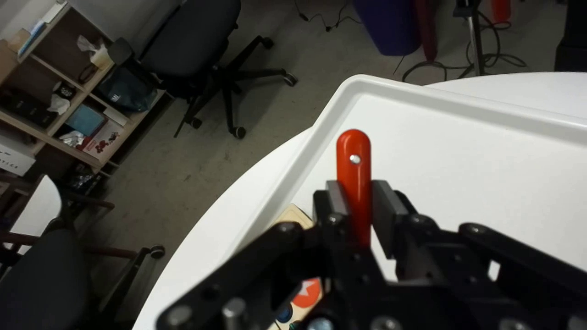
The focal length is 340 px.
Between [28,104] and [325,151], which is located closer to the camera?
[325,151]

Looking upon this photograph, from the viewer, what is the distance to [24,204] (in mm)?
1867

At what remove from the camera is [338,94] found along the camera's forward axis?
51.7cm

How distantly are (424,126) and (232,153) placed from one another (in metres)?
1.642

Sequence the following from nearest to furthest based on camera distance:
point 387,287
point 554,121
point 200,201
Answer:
point 387,287, point 554,121, point 200,201

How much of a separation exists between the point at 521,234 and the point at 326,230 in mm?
302

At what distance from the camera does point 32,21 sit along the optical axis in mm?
2117

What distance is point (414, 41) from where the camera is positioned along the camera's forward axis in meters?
1.644

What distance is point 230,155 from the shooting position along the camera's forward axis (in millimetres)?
1993

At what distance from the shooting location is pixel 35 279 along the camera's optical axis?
4.072 ft

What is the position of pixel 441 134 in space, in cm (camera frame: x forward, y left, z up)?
(42.6, -18.8, 3.9)

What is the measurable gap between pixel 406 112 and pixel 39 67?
99.62 inches

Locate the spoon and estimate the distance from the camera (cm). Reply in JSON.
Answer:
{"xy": [354, 181], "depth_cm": 16.2}

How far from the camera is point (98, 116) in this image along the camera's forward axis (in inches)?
94.44

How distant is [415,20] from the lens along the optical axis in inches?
61.03

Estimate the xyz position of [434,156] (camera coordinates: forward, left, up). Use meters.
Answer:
(0.418, -0.176, 0.011)

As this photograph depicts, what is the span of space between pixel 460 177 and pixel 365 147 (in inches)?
10.84

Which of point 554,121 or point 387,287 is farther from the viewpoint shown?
point 554,121
